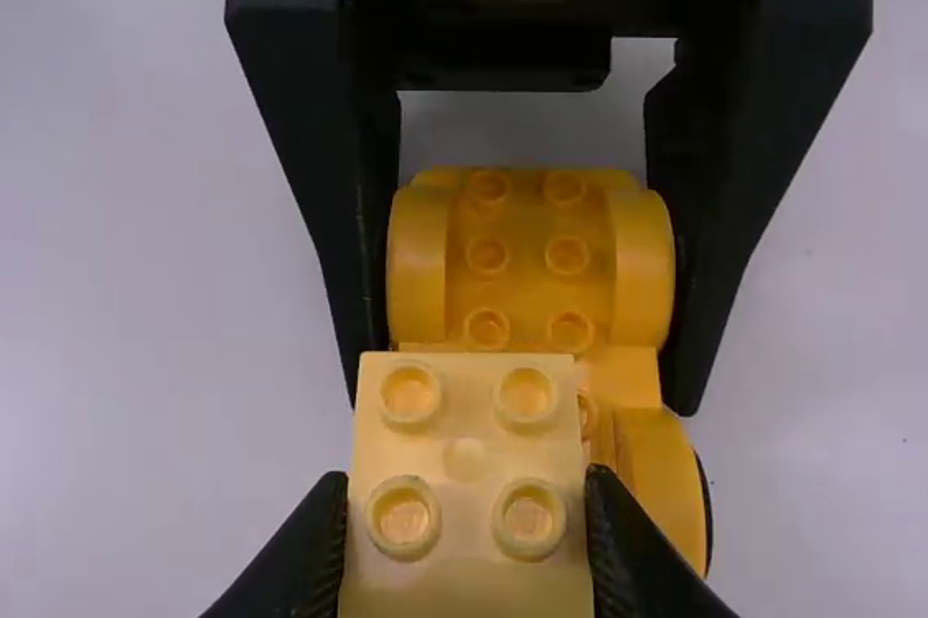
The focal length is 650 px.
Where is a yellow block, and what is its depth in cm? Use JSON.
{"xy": [467, 529], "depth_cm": 8.5}
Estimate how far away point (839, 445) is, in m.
0.143
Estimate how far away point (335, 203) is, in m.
0.116
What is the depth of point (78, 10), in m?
0.207
